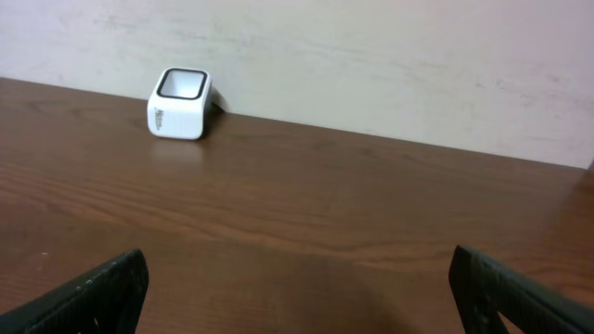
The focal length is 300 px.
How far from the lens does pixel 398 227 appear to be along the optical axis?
1.220 ft

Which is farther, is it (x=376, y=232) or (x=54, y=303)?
(x=376, y=232)

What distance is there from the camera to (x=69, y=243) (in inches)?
11.43

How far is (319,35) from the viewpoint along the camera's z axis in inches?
20.93

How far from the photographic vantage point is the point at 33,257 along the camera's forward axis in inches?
10.73

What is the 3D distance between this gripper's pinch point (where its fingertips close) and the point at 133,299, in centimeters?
4.7

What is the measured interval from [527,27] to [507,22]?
0.118 ft

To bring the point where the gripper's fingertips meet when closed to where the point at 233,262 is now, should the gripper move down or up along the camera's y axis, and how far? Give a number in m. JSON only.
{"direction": "down", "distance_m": 0.060}

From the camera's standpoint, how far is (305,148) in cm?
52.2

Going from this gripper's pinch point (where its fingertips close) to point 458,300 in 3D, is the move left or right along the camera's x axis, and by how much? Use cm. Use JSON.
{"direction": "right", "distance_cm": 5.1}

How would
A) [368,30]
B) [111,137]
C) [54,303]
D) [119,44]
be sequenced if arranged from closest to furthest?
[54,303]
[111,137]
[368,30]
[119,44]

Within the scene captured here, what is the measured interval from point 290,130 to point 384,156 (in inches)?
7.13

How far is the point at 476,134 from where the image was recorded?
592 millimetres

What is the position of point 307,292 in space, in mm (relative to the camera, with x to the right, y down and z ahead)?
(12, 116, 275)

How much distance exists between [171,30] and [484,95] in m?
0.593

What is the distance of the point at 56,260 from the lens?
273 millimetres

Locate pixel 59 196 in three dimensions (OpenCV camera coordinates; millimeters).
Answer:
(-272, 36, 347)

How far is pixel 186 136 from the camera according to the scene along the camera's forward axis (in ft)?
1.612

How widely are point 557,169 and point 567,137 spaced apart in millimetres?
64

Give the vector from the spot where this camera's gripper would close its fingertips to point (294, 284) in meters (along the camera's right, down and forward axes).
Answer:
(0.001, 0.076, 0.187)

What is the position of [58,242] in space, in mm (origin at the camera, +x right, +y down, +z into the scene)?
(-230, 75, 290)

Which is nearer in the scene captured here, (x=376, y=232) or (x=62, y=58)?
(x=376, y=232)

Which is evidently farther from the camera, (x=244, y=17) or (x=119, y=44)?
(x=119, y=44)

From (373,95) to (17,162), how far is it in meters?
0.560

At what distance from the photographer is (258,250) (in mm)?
312

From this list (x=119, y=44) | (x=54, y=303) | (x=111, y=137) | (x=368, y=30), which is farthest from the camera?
(x=119, y=44)

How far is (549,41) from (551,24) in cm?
2.6
